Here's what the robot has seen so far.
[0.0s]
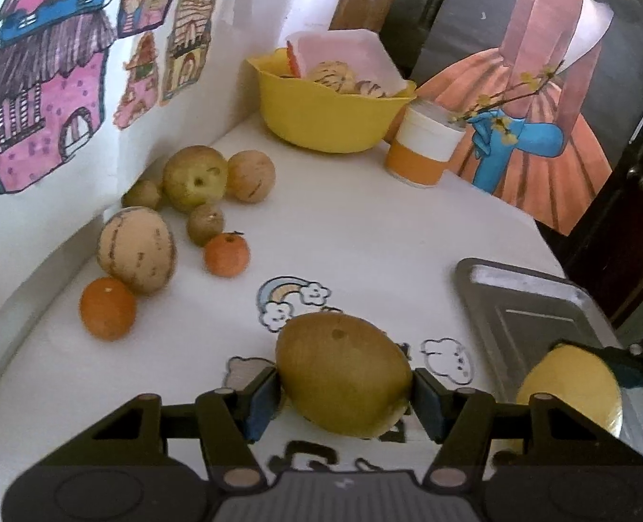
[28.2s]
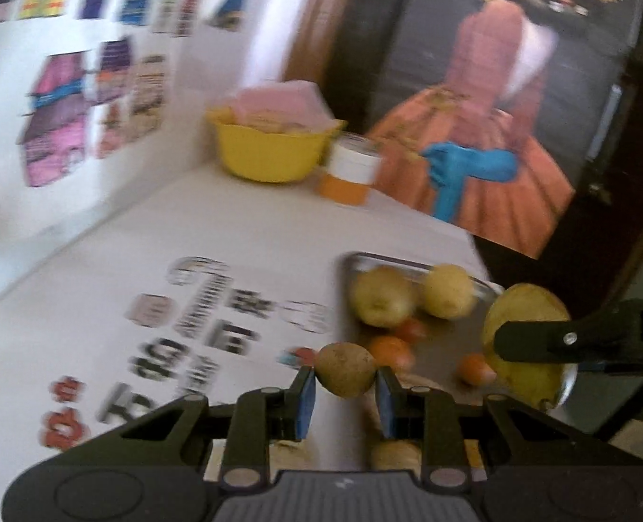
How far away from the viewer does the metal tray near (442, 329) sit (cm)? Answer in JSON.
{"result_cm": 33.6}
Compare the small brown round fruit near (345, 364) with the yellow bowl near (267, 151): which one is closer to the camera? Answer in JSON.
{"result": "small brown round fruit"}
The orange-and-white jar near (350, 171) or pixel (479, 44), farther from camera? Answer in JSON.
{"result": "pixel (479, 44)"}
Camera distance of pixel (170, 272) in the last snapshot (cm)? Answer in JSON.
{"result_cm": 30.5}
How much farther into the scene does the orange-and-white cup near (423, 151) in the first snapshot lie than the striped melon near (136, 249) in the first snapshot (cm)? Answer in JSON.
{"result_cm": 25.0}
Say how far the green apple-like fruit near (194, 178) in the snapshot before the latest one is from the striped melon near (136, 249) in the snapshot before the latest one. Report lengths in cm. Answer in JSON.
{"result_cm": 8.5}
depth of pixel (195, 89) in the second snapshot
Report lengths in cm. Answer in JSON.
{"result_cm": 44.8}
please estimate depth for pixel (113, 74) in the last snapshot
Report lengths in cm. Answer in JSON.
{"result_cm": 25.3}
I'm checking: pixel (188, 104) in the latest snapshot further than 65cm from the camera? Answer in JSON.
{"result": false}
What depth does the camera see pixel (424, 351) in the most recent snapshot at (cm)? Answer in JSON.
{"result_cm": 30.1}
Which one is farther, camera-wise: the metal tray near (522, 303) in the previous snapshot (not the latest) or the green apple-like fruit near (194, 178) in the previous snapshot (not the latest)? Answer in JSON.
{"result": "metal tray"}
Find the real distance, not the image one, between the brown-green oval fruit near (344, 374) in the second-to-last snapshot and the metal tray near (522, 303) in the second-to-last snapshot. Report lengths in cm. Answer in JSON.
{"result_cm": 25.9}
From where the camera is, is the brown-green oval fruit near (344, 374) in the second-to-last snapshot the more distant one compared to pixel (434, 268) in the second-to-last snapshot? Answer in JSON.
{"result": false}
